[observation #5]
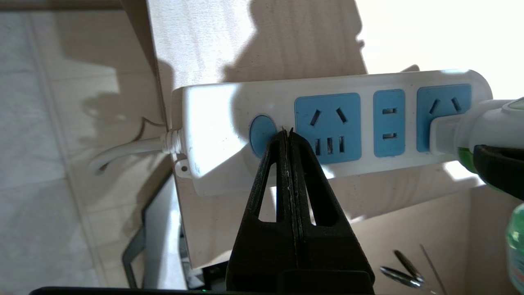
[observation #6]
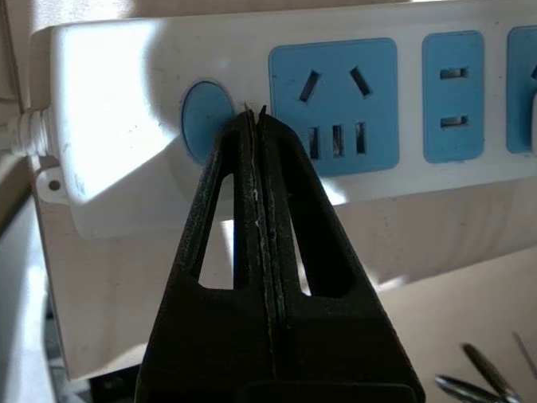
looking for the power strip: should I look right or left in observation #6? right
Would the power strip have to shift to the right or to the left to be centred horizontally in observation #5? left
